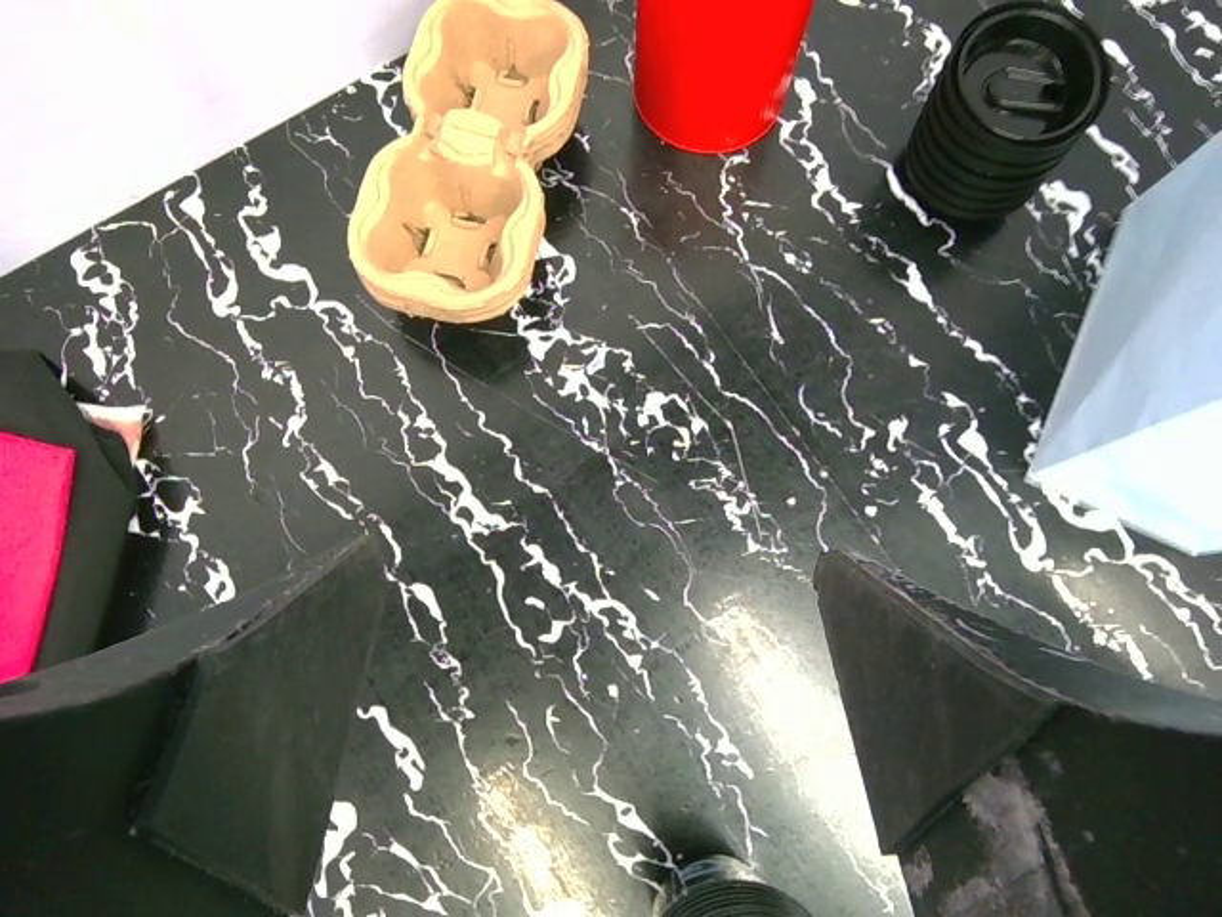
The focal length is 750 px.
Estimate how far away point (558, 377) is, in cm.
47.4
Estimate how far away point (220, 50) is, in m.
0.447
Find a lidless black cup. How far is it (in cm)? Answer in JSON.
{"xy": [1020, 86], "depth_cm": 43.3}
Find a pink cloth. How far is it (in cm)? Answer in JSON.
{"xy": [35, 469], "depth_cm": 40.8}
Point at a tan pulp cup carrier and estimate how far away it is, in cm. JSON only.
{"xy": [447, 214], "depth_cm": 46.7}
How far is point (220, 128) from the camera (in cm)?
49.2
